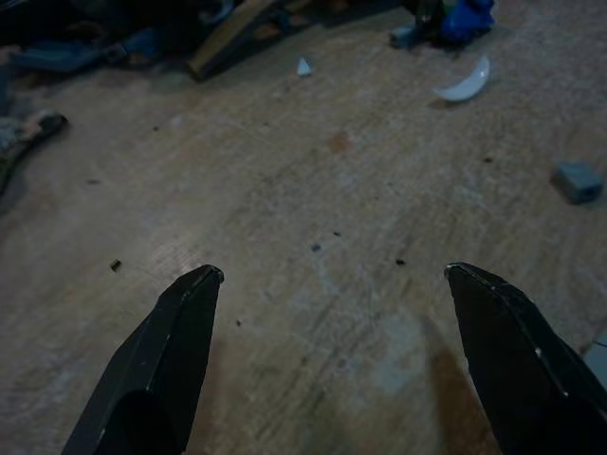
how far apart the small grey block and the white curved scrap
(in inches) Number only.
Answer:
3.2
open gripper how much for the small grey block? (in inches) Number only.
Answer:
0.8
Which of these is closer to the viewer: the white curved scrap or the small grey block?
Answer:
small grey block
